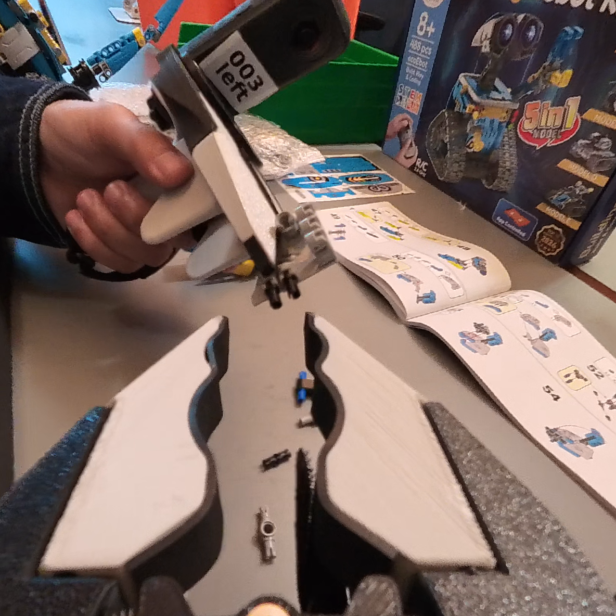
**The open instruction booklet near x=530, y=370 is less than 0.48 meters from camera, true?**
Yes.

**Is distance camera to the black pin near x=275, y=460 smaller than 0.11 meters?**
No.

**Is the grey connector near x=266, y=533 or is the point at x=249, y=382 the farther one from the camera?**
point at x=249, y=382

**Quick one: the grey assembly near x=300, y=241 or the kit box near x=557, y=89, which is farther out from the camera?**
kit box

